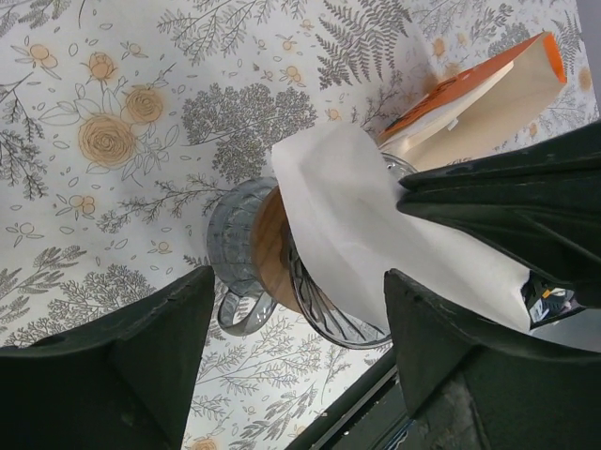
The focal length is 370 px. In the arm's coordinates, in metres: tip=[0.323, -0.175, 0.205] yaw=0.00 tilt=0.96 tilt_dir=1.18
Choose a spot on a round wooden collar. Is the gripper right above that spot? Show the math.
Round wooden collar: at (269, 232)
Spot straight below the gripper: (192, 248)
Error right in the image ≈ 0.025 m
Error up in the image ≈ 0.016 m
Image right, in the arm's axes = (cos(yaw), sin(yaw)) = (cos(0.00), sin(0.00)) = (1.000, 0.000)
Image up, in the arm's axes = (-sin(yaw), cos(yaw)) = (0.000, 1.000)
Move = error right · image right + error up · image up = 0.025 · (1.000, 0.000) + 0.016 · (0.000, 1.000) = (0.025, 0.016) m
New position = tip + move = (0.323, -0.175) + (0.025, 0.016) = (0.348, -0.159) m
Distance to move = √(0.025² + 0.016²) = 0.030 m
Lined up (within 0.02 m)? 0.030 ≥ 0.02, so no
